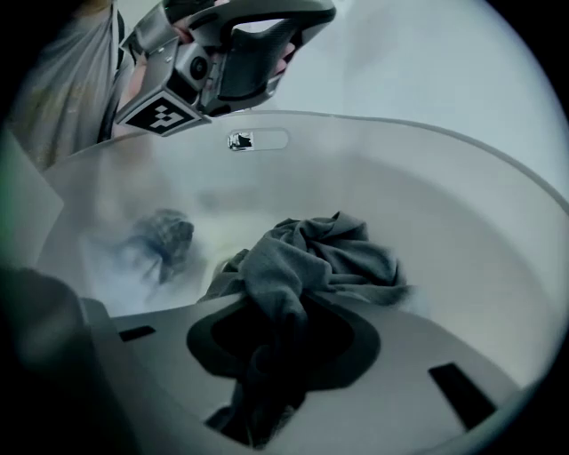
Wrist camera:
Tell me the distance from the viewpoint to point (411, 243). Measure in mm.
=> Point (411, 243) appears at a camera distance of 342 mm.
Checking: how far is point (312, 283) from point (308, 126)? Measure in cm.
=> A straight line from point (312, 283) to point (308, 126) would be 47.6 cm long.
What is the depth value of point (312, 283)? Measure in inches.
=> In camera coordinates, point (312, 283) has a depth of 3.7 in.
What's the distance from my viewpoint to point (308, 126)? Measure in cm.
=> The depth of point (308, 126) is 38.1 cm.
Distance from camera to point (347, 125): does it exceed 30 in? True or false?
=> false
